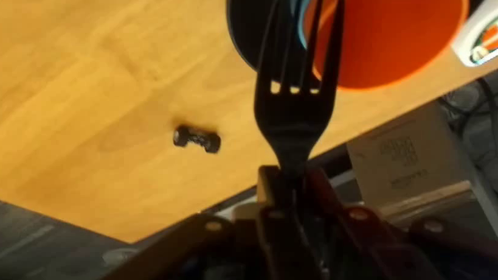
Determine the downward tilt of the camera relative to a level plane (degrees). 35
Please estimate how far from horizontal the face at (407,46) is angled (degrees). 79
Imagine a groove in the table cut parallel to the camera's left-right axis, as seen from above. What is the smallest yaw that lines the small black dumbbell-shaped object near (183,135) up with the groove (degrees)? 29
